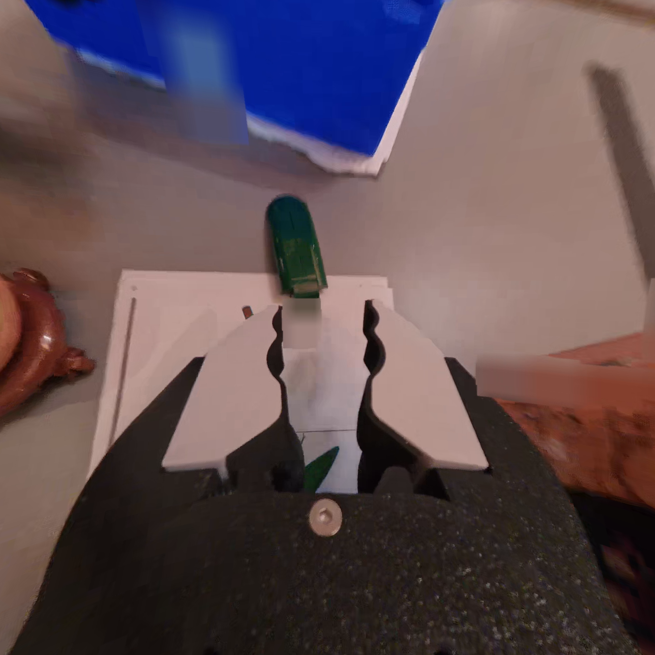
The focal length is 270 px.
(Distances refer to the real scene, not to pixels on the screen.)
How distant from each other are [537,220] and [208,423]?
0.958 feet

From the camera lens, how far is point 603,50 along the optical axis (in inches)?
12.57

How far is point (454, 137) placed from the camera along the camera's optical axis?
0.818 ft

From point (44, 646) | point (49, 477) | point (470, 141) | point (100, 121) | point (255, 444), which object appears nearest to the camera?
point (44, 646)

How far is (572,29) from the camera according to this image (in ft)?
1.056

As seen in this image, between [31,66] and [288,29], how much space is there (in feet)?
0.696

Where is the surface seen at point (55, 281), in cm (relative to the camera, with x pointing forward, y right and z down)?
(16.9, -16.7, -2.8)

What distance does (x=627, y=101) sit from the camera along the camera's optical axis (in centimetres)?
30.0

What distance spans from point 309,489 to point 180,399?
0.359 feet

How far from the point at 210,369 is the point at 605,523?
0.128 metres

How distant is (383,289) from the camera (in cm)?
19.8

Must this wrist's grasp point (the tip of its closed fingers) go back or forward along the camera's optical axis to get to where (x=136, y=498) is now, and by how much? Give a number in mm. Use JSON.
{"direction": "back", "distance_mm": 88}

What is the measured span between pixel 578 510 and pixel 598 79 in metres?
0.451

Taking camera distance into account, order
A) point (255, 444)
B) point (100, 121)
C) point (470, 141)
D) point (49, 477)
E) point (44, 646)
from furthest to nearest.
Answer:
point (470, 141), point (100, 121), point (49, 477), point (255, 444), point (44, 646)

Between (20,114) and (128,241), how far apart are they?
0.425 ft

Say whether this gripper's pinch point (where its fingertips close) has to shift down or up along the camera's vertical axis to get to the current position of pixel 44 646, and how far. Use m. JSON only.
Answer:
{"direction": "down", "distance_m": 0.056}

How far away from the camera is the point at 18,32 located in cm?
21.6

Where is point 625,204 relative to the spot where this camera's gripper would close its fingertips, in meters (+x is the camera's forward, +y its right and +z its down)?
(0.113, 0.280, -0.105)

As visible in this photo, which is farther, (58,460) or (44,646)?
(58,460)

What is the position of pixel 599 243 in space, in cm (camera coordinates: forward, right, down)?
(23.8, 23.6, -7.3)

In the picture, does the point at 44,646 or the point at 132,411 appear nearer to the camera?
the point at 44,646

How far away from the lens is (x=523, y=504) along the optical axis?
0.055 meters

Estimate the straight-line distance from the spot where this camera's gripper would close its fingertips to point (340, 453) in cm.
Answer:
8.8

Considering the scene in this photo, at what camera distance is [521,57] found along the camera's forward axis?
294 millimetres

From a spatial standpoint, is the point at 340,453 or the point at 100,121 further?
the point at 100,121

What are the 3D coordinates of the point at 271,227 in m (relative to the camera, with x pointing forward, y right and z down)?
(0.189, -0.038, -0.069)

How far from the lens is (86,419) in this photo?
0.495 ft
